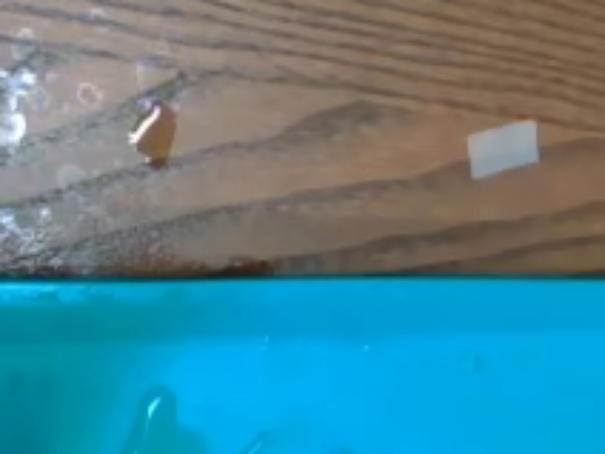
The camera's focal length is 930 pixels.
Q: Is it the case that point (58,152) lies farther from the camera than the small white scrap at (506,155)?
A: nope
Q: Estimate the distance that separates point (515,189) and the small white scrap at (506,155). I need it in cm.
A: 1.0 cm
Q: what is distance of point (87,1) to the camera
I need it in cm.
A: 19.8 cm
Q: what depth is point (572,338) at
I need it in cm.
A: 27.5 cm
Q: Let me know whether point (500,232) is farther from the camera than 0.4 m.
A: nope
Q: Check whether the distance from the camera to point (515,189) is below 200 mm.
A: nope
